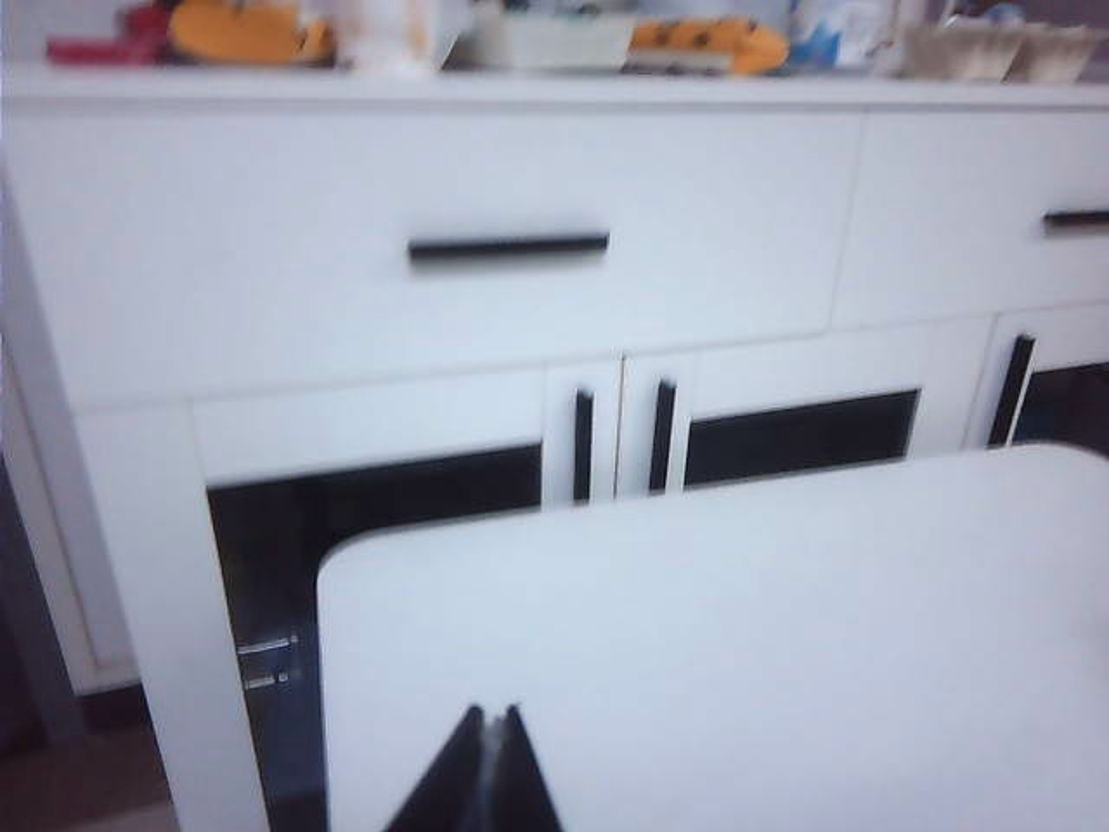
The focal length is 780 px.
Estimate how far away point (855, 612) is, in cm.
52.5
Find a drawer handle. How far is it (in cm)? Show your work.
Pixel: (560, 243)
Opposite edges: (409, 252), (607, 244)
Size in the image = sqrt((607 - 409)^2 + (252 - 244)^2) = 198 px
Actual size ≈ 14.6 cm
Distance from the camera = focal length * actual size / size in the image = 780 * 14.6 / 198 = 57.5 cm
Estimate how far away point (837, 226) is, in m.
0.667
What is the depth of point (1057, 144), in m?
0.711
